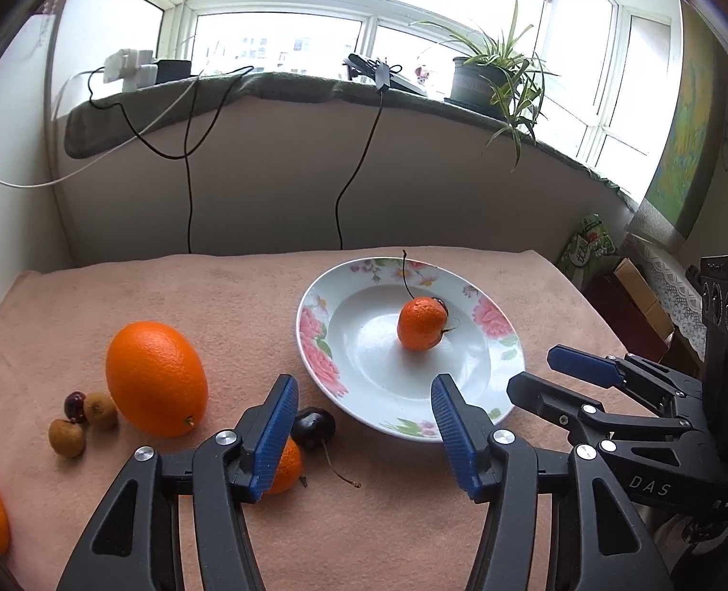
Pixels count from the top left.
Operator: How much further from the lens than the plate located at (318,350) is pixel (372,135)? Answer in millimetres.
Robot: Pixel (372,135) sits 195 millimeters further back.
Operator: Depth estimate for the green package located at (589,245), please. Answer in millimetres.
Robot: I'd estimate 631 millimeters.
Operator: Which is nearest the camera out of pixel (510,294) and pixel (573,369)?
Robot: That's pixel (573,369).
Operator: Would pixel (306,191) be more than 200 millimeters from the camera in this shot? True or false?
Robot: true
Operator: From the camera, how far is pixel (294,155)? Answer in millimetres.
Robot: 368 millimeters or so.
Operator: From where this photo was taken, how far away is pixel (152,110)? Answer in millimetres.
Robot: I'd say 253 millimeters.
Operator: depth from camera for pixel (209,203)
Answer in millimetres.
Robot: Roughly 367 millimeters from the viewpoint.
